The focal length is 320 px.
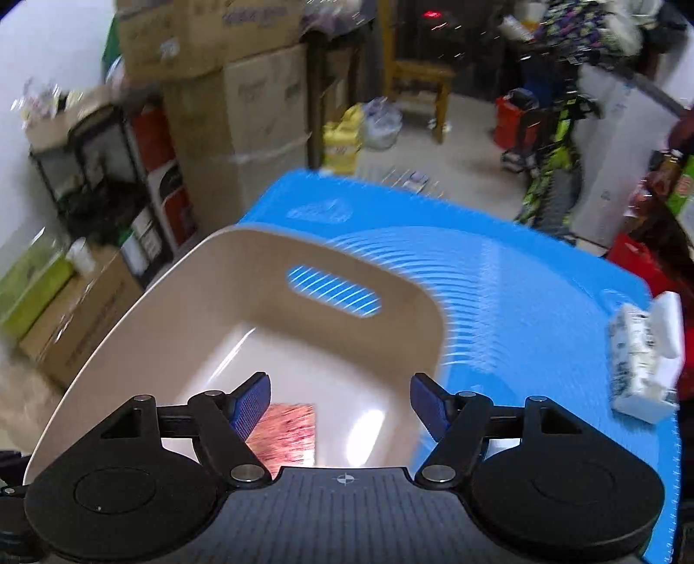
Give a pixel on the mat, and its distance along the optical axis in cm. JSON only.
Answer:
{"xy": [521, 312], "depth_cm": 35.1}

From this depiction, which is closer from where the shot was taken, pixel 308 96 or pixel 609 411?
pixel 609 411

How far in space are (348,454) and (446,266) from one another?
0.839 feet

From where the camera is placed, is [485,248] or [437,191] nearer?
[485,248]

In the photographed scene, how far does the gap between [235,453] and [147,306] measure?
7.31 inches

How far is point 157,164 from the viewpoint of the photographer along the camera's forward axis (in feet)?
2.579

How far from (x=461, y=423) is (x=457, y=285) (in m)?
0.318

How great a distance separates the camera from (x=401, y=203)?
47.6cm

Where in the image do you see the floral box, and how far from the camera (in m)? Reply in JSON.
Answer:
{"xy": [286, 438], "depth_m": 0.198}

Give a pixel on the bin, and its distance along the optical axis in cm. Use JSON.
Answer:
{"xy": [174, 312], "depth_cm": 22.9}

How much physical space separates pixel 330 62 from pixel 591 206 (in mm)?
1246

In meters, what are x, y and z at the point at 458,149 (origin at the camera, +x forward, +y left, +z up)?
(1.613, -0.626, 0.896)

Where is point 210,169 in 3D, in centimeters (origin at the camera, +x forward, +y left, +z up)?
(80.4, 39.1, 39.0)

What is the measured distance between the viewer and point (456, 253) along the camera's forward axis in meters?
0.410

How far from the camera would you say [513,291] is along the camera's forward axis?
0.372 meters

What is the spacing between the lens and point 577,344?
1.059 ft

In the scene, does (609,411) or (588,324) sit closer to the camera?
(609,411)

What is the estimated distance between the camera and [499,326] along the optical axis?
338 mm

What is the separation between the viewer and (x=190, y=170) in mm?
829

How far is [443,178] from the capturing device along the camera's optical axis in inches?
54.45

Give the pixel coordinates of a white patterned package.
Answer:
[642, 360]
